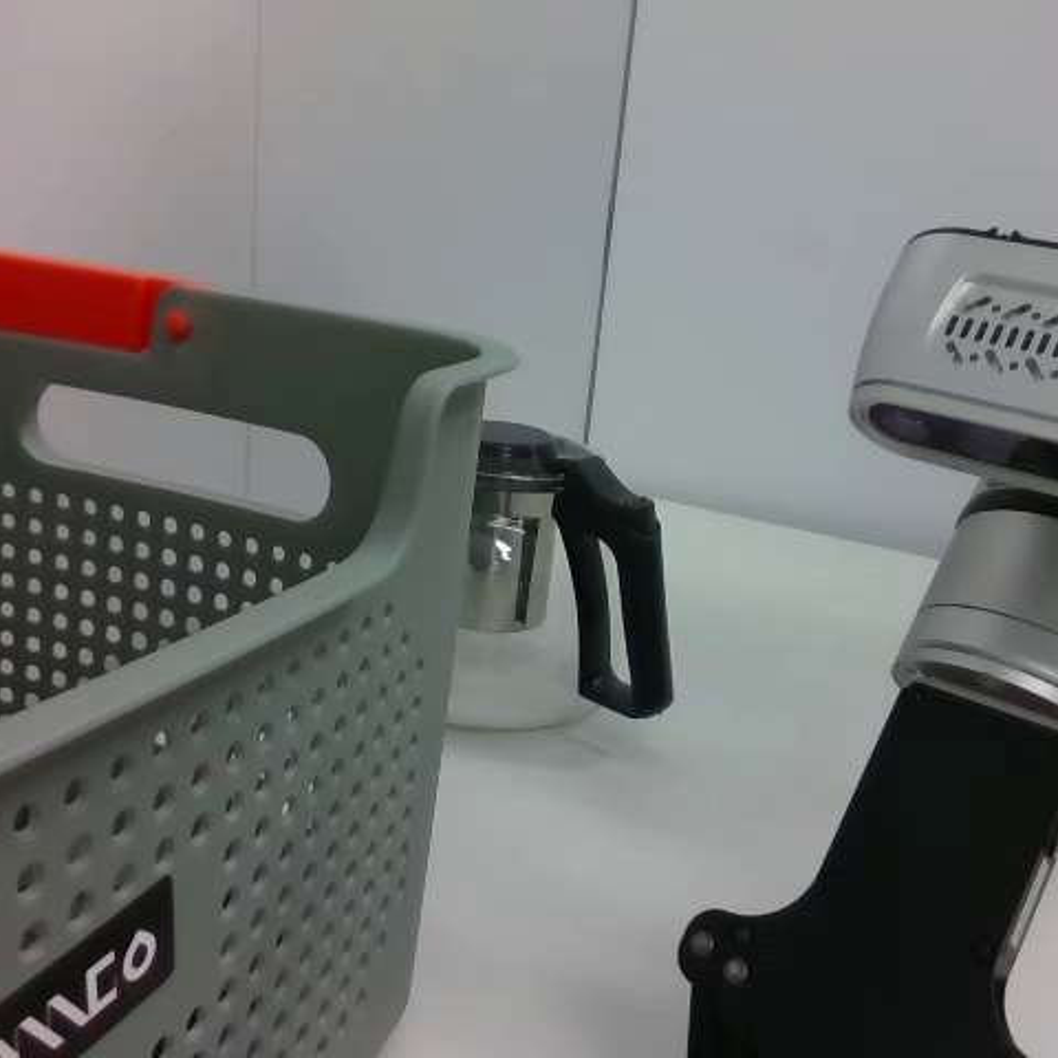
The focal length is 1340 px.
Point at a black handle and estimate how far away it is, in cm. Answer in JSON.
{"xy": [598, 512], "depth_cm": 53.2}
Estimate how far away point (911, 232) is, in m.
0.853
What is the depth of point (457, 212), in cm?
76.4
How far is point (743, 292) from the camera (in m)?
0.902
